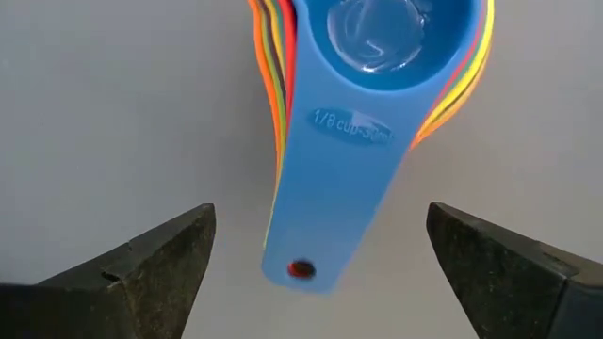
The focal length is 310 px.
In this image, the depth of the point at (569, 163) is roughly 7.0 in.
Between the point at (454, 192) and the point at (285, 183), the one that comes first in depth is the point at (285, 183).
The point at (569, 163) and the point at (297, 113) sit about 7.0 in from each other.
